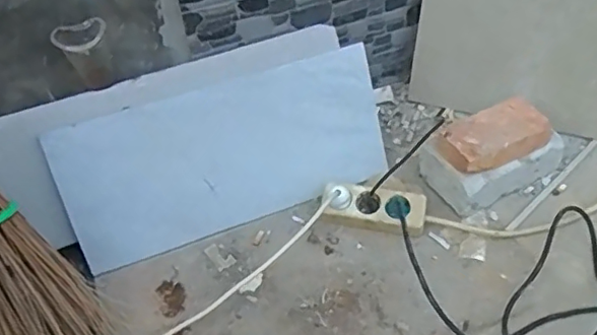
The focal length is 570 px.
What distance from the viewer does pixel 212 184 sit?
86.9 cm

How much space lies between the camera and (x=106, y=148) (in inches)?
31.61

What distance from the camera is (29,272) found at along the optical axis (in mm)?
678

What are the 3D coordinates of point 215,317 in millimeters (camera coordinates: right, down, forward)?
(-115, 208, 789)

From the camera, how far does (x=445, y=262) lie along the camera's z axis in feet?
2.762

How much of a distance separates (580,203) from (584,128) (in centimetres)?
15.5

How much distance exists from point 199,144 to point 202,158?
0.89 inches

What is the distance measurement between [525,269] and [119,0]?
700 millimetres

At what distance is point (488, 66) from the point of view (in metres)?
0.982

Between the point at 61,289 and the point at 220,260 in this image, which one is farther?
the point at 220,260

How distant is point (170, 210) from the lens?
2.828 feet

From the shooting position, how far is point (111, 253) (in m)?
0.848

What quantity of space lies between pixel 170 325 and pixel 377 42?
0.595 meters

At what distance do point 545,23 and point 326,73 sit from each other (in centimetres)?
36.6

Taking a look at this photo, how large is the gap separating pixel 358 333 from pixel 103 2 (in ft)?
1.909

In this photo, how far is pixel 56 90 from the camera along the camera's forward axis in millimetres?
860

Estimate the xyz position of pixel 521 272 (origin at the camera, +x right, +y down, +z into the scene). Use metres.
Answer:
(0.321, 0.152, 0.820)

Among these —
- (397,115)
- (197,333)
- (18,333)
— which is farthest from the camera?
(397,115)

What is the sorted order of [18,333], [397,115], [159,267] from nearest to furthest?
1. [18,333]
2. [159,267]
3. [397,115]

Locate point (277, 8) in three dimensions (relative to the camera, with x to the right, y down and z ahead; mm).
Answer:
(-33, -250, 893)

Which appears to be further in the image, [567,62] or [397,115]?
[397,115]

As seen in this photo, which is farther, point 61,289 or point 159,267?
point 159,267

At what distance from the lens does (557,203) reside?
892mm
